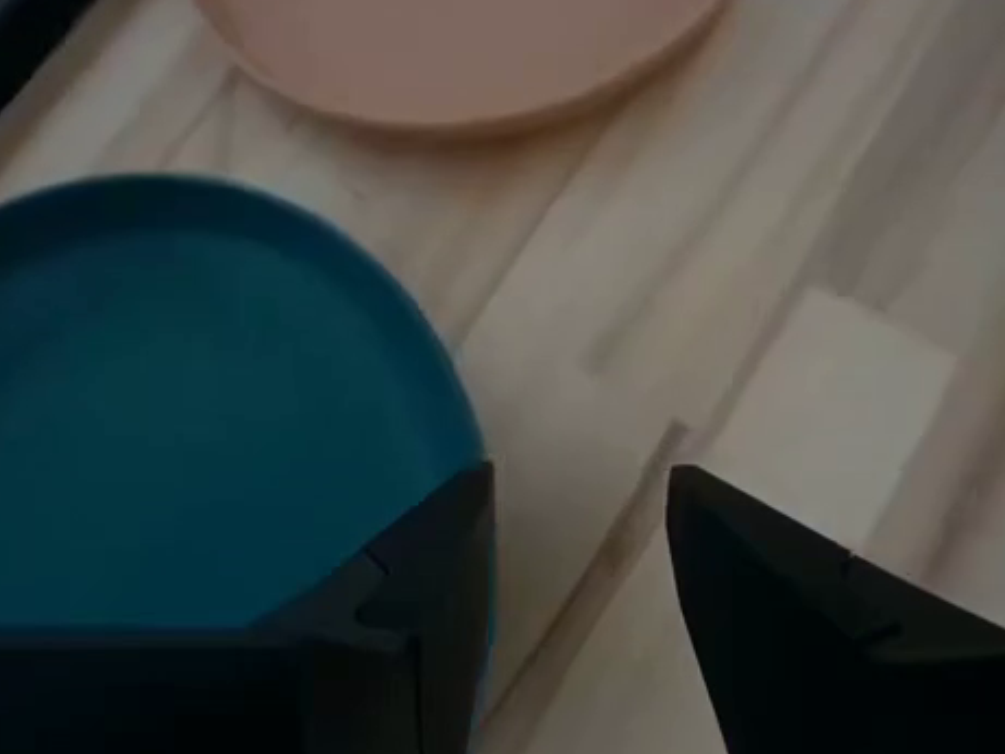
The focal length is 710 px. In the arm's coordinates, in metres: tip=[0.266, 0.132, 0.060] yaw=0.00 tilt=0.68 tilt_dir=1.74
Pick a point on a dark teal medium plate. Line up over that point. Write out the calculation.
Dark teal medium plate: at (110, 397)
Where the gripper would land: (607, 545)
Error right in the image ~ -0.134 m
Error up in the image ~ 0.040 m
Image right, in the arm's axes = (cos(yaw), sin(yaw)) = (cos(0.00), sin(0.00)) = (1.000, 0.000)
Image up, in the arm's axes = (-sin(yaw), cos(yaw)) = (0.000, 1.000)
Move = error right * image right + error up * image up = -0.134 * (1.000, 0.000) + 0.040 * (0.000, 1.000) = (-0.134, 0.040) m
Target = tip + move = (0.266, 0.132) + (-0.134, 0.040) = (0.132, 0.172) m
Distance to move = sqrt((-0.134)**2 + 0.040**2) = 0.140 m
Lined up before the move (within 0.02 m)? 0.140 >= 0.02, so no
